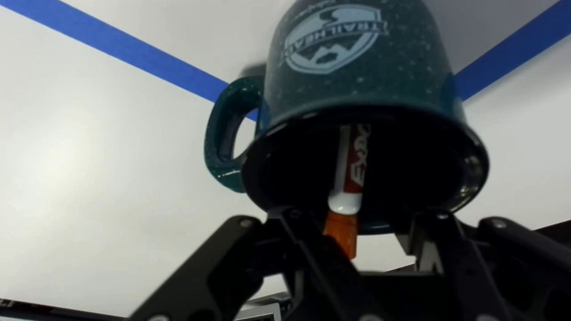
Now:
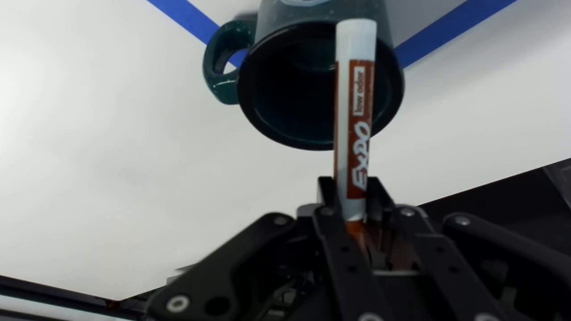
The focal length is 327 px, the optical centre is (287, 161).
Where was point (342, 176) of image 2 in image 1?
moved
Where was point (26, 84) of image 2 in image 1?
[48, 162]
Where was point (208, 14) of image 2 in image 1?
[211, 72]
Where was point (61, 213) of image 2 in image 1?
[115, 262]
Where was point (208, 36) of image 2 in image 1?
[215, 95]
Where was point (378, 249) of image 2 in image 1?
on the gripper
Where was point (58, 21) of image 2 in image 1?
[57, 102]
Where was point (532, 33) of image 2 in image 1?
out of view
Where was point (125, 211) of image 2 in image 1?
[173, 258]
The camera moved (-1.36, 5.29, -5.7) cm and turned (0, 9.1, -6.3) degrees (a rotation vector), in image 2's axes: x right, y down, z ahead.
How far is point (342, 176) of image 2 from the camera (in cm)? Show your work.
Match in image 1: it moved, so can't triangulate
Estimated depth: about 15.2 cm
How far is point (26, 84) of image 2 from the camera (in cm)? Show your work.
Match in image 1: (48, 162)
Lens distortion: small
Corrected for the turn = (48, 162) rotated by (0, -9.1, 6.3) degrees = (-41, 129)
Disparity in x = -41 - 26 = -67 px
Pixels from centre = -41 - 287 = -328 px
Depth = (focal length * move right - pixels from centre * move ahead) / disparity = (327 * (-1.36) - (-328) * (-5.7)) / (-67) = (-444.72 - 1869.6) / (-67) = -2314.32 / (-67) = 34.5 cm
